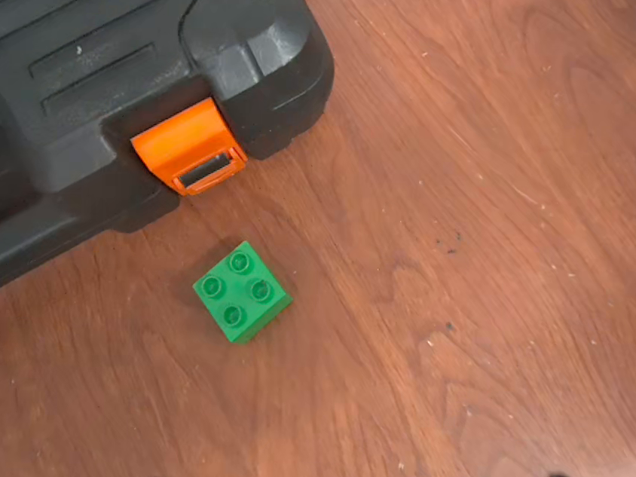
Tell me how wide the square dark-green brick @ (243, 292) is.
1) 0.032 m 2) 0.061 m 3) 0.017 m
1
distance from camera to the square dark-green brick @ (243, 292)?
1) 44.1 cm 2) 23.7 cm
2
